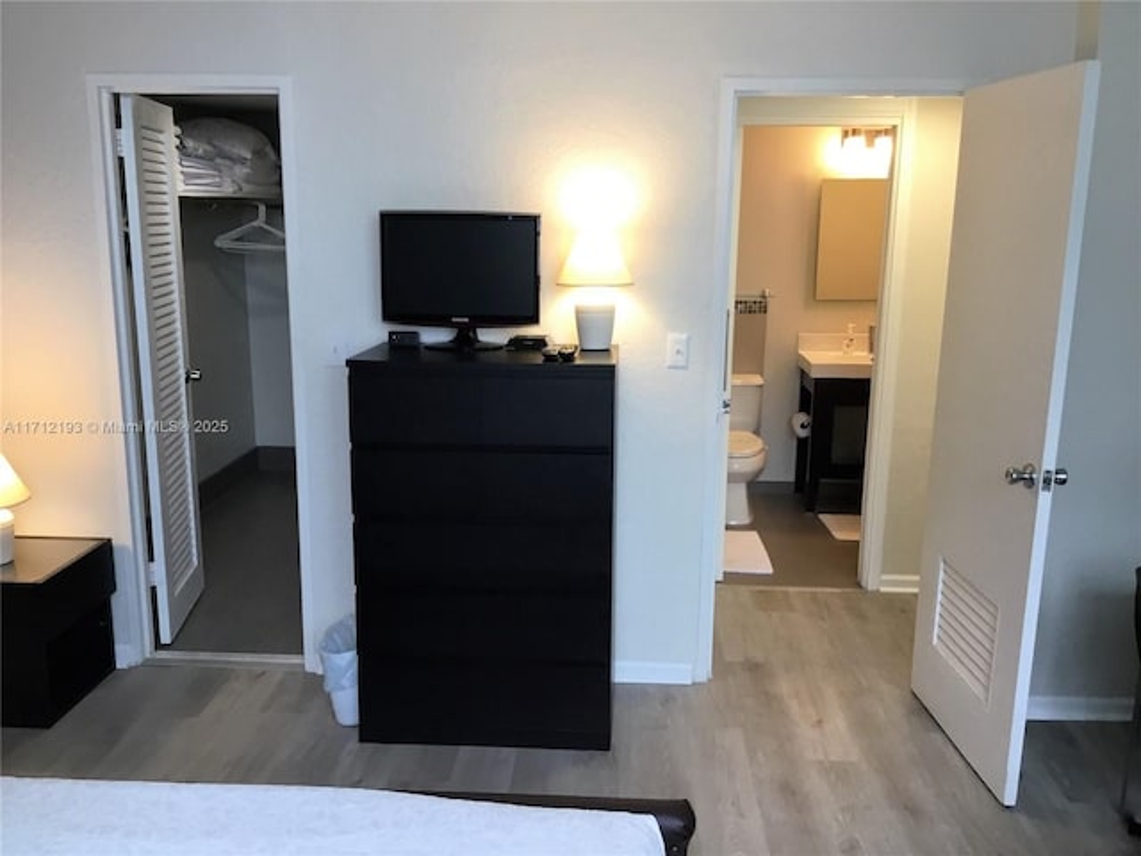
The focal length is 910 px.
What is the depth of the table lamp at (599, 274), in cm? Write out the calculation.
Opposite edges: (616, 234), (579, 350)
True size: about 37.1 cm
Apparent size = sqrt((616 - 579)^2 + (350 - 234)^2) = 122 px
Depth = focal length * true size / apparent size = 910 * 37.1 / 122 = 276.7 cm
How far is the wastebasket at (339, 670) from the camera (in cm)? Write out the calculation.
Opposite edges: (336, 620), (344, 727)
True size: about 33.3 cm
Apparent size = sqrt((344 - 336)^2 + (727 - 620)^2) = 107 px
Depth = focal length * true size / apparent size = 910 * 33.3 / 107 = 283.2 cm
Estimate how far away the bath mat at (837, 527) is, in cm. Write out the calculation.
Opposite edges: (817, 516), (860, 517)
True size: about 22.7 cm
Apparent size = sqrt((860 - 817)^2 + (517 - 516)^2) = 43 px
Depth = focal length * true size / apparent size = 910 * 22.7 / 43 = 480.4 cm
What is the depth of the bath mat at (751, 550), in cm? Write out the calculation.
Opposite edges: (723, 567), (772, 567)
True size: about 23.7 cm
Apparent size = 772 - 723 = 49 px
Depth = focal length * true size / apparent size = 910 * 23.7 / 49 = 440.1 cm
